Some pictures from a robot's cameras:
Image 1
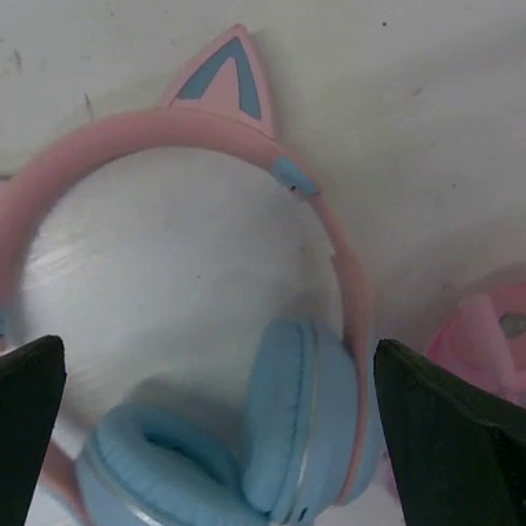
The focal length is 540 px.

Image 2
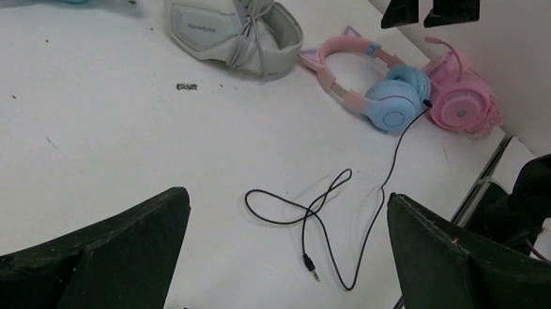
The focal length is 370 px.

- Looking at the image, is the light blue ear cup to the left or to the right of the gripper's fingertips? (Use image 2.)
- right
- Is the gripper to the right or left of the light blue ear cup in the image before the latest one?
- right
